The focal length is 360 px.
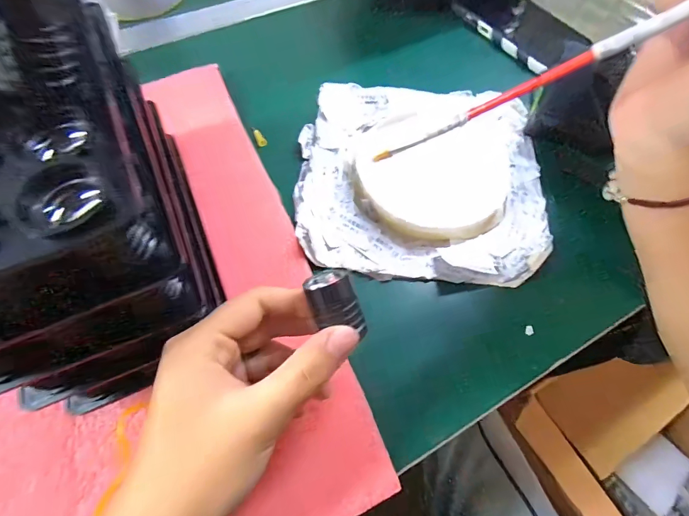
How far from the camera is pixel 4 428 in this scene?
0.205 m

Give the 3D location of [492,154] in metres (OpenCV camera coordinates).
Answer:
(0.131, -0.092, 0.311)

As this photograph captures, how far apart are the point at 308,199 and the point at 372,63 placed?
0.284 meters

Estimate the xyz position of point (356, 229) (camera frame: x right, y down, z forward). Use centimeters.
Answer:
(0.9, -2.2, 27.5)

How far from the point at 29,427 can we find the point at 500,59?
0.502 m

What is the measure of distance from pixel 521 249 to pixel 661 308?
0.097 m

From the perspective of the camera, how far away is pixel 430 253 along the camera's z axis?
0.877ft

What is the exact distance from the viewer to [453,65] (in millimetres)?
431

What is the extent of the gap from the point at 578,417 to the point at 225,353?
0.721m

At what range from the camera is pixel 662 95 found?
16.5cm

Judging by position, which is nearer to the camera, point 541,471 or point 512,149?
point 512,149

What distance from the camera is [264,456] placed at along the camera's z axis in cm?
15.1

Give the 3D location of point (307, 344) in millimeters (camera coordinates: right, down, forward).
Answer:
(-16, 38, 158)

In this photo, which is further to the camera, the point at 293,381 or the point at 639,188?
the point at 639,188

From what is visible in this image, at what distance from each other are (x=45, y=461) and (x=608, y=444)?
783mm

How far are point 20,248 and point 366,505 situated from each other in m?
0.190

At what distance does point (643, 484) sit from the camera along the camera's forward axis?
0.749 meters

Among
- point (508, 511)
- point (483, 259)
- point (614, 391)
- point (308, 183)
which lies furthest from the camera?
point (614, 391)

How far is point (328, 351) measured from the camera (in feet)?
0.516

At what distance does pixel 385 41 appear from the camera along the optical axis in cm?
44.9

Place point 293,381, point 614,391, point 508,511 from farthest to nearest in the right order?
1. point 614,391
2. point 508,511
3. point 293,381

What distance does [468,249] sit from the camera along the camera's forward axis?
262 millimetres

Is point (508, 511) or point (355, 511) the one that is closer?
point (355, 511)
